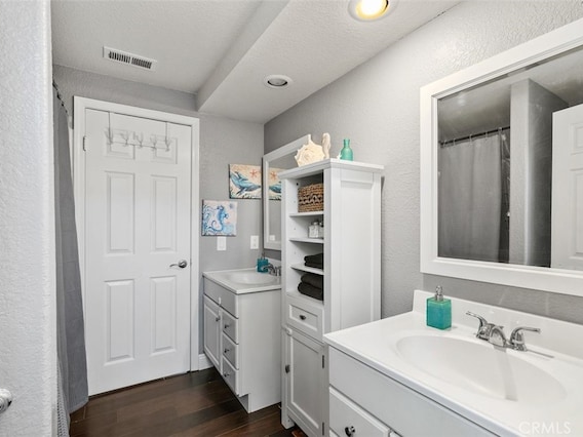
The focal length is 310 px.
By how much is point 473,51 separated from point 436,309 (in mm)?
1104

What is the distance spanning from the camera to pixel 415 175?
60.2 inches

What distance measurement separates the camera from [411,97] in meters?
1.55

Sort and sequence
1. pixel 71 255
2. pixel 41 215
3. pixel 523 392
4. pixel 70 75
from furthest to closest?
pixel 70 75 > pixel 71 255 > pixel 523 392 > pixel 41 215

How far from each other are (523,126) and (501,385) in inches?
36.4

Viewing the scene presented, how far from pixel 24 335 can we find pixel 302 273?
5.05 ft

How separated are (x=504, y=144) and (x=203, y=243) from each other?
7.39 ft

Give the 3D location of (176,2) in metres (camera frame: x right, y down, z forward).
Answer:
(-0.58, -1.09, 1.56)

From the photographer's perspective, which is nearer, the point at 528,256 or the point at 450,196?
the point at 528,256

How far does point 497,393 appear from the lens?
3.41 ft

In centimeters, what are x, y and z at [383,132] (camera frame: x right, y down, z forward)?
(51, -47, 169)

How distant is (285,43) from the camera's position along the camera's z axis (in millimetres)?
1648

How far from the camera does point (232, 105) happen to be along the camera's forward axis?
98.7 inches

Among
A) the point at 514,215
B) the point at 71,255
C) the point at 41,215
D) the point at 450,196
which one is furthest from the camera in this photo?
the point at 71,255

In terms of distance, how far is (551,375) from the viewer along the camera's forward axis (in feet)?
2.93

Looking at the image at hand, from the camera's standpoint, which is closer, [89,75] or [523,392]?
[523,392]

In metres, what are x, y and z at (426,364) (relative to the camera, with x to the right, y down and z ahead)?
(0.52, 0.57, 1.19)

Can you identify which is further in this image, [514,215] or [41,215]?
[514,215]

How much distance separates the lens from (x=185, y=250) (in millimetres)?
2613

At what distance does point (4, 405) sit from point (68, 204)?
1.50 meters

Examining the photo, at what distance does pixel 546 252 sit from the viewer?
107cm

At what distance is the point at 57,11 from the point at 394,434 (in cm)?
240

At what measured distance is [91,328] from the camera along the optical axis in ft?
7.48
